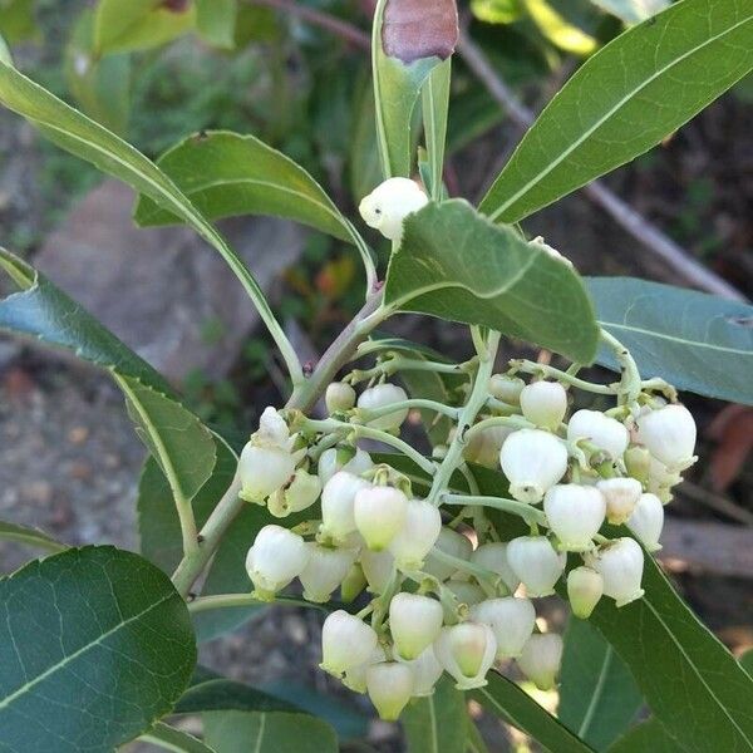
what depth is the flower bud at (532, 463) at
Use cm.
18.6 cm

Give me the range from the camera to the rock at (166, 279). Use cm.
57.3 cm

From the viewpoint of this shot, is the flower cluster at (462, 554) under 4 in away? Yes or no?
no

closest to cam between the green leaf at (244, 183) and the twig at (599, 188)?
the green leaf

